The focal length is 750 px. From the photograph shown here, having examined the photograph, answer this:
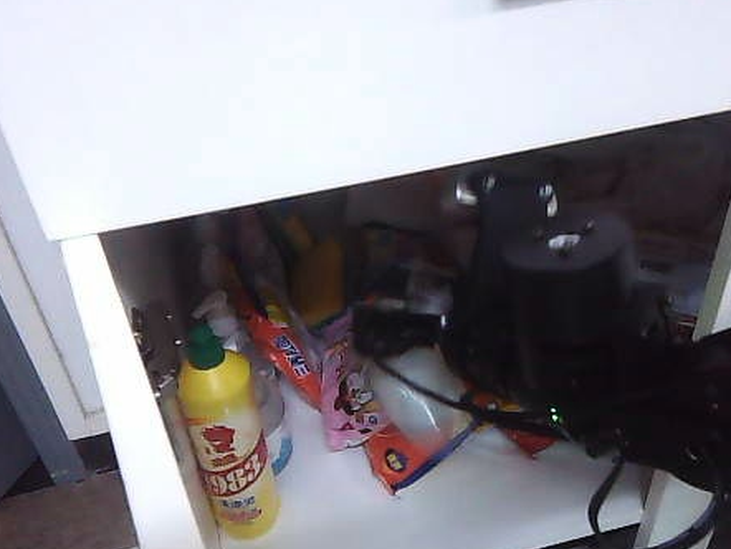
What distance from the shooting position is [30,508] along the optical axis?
1356 mm

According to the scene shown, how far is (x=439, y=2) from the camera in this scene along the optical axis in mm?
348

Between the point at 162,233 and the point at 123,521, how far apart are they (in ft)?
2.546

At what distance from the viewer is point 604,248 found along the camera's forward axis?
34.5cm

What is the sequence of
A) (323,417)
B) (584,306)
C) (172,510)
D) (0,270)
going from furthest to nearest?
(0,270), (323,417), (584,306), (172,510)

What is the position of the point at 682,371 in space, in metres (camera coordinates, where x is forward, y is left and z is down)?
(0.351, -0.147, 0.045)

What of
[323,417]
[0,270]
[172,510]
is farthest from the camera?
[0,270]

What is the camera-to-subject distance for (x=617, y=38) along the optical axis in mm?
380

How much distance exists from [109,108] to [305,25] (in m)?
0.094

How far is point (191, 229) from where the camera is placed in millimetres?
875

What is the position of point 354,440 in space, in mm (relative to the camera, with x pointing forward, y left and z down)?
(732, 11, 165)

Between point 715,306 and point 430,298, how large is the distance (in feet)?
0.688

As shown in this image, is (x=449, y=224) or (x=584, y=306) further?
(x=449, y=224)

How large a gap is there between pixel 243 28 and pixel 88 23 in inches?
2.52

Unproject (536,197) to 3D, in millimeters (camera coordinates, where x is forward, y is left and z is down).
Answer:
(456, -102, -46)

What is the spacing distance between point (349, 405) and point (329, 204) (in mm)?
373

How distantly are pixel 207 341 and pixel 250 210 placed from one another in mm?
363

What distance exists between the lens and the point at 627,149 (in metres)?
1.010

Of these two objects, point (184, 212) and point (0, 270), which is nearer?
point (184, 212)

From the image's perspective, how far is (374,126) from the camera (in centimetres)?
37.4

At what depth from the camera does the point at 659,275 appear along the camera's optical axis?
0.780 m

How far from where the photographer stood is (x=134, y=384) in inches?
11.05
